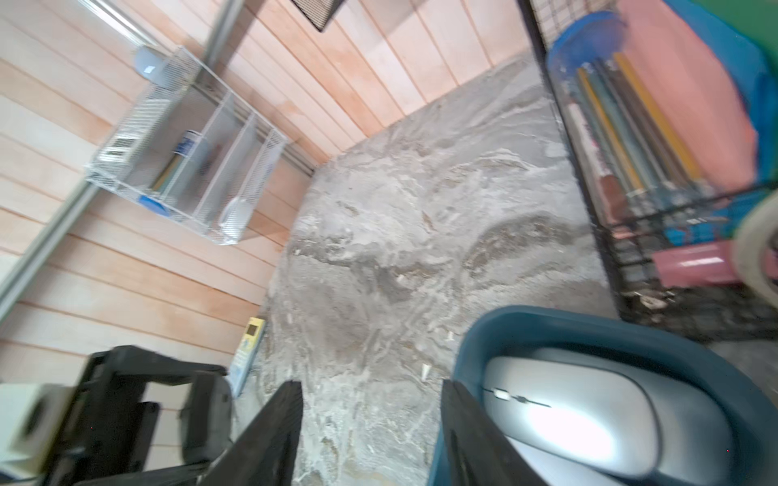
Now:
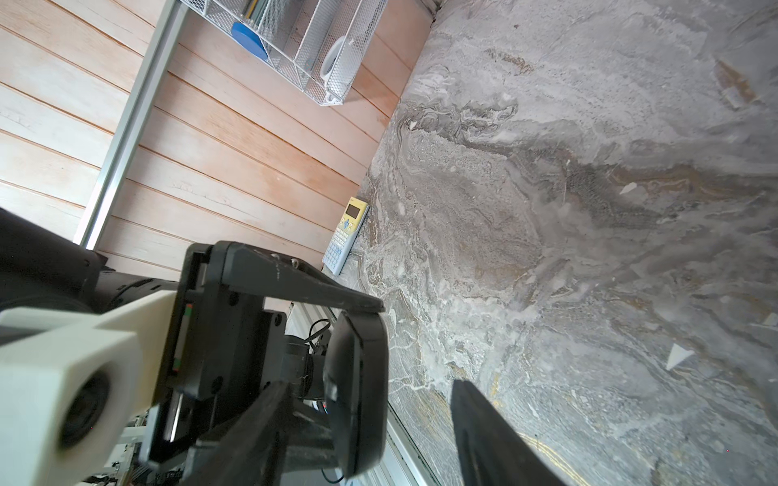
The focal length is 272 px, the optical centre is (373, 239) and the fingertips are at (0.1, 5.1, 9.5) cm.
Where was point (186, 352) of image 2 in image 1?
[77, 425]
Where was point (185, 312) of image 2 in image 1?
[80, 398]
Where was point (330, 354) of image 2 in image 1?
[190, 403]
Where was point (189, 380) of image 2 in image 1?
[76, 444]
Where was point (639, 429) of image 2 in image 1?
[416, 428]
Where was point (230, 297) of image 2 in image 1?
[117, 383]
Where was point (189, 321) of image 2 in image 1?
[84, 403]
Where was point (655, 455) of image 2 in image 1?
[424, 442]
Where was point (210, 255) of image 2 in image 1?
[106, 357]
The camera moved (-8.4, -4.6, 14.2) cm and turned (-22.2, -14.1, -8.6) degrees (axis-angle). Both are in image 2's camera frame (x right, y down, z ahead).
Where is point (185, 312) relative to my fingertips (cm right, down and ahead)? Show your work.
In image 1: (80, 398)
Lens distortion: small, but non-square pixels can throw off triangulation
Depth ~ 12.9 cm
Right of the camera ~ -8.9 cm
Down from the camera ~ 3.2 cm
From the fingertips = (right, down, depth) - fingertips = (-8.9, 3.2, 12.9) - (0.1, 5.1, 9.5) = (-9.0, -1.9, 3.4) cm
Between the fingers? no
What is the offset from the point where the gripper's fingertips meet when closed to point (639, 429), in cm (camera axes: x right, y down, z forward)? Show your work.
In image 1: (416, 428)
Lens distortion: small
Corrected for the turn = (416, 428) rotated by (22.2, 14.1, 8.6) degrees = (457, 314)
Shift in x = 457 - 639 = -182 px
Pixels from centre = 457 - 373 = 84 px
Depth = (focal length * move right - pixels from centre * move ahead) / shift = (272 * (-8.4) - 84 * 14.2) / (-182) = (-2284.8 - 1192.8) / (-182) = -3477.6 / (-182) = 19.1 cm
Right of the camera ~ 18.8 cm
Down from the camera ~ 12.4 cm
From the fingertips = (right, down, depth) - fingertips = (18.8, 12.4, 19.1) - (0.1, 5.1, 9.5) = (18.7, 7.3, 9.6) cm
Between the fingers? no
